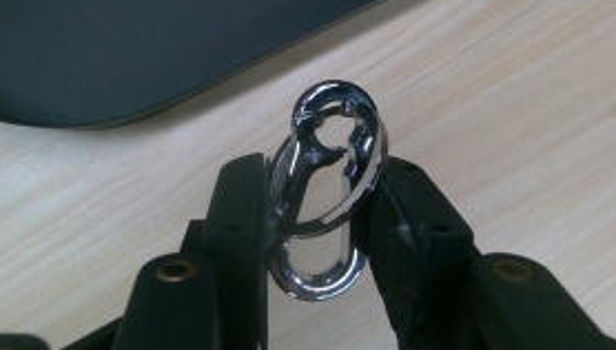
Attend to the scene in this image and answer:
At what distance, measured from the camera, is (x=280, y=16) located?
191mm

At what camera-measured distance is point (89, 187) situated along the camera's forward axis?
0.588 feet

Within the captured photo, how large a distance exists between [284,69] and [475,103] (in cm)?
8.4

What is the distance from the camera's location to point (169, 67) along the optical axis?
0.183 meters

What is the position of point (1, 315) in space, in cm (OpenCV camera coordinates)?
(-11.6, 5.3, 17.4)

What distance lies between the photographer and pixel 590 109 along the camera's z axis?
0.224 meters

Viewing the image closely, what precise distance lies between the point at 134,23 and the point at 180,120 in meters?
0.041

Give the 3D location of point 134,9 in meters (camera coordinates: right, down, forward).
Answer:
(-0.067, -0.064, 0.180)

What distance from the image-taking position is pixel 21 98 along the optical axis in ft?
0.568

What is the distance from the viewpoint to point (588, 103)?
223 mm

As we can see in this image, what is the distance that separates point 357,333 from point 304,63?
0.114m

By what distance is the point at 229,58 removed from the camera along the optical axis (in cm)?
18.8

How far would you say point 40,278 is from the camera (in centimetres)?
17.7

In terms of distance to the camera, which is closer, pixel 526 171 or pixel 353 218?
pixel 353 218

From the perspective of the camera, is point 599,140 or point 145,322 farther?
point 599,140

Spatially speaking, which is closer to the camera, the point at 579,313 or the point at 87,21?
the point at 579,313

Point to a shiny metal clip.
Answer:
[324, 191]

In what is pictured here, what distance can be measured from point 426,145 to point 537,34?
71mm
